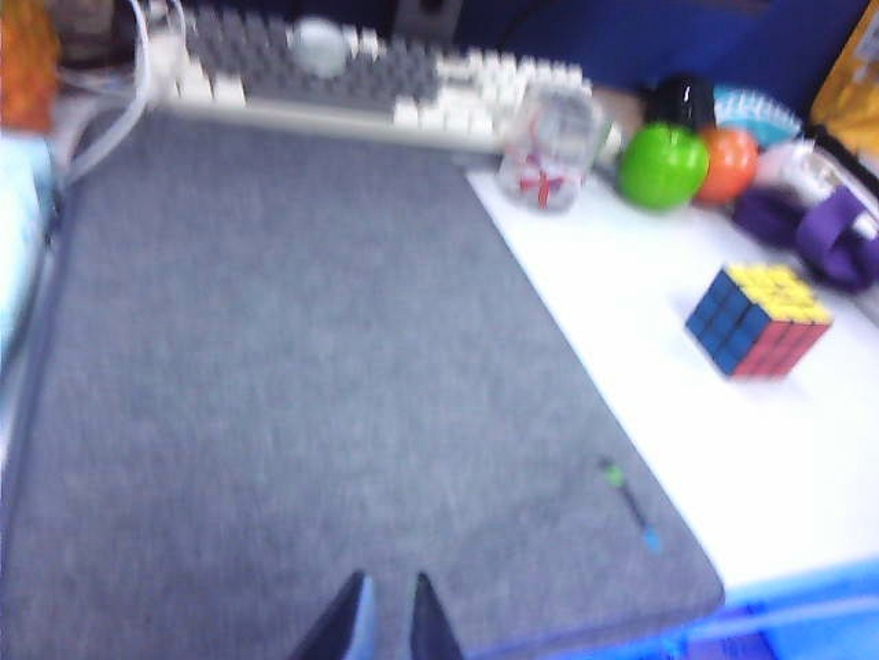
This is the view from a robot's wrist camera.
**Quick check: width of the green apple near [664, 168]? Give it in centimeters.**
7.7 cm

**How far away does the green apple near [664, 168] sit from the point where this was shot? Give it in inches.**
22.5 in

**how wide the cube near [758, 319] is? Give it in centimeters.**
8.6 cm

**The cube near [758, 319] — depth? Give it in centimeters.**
41.0 cm

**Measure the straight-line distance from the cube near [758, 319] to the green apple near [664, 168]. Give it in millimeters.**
215 mm

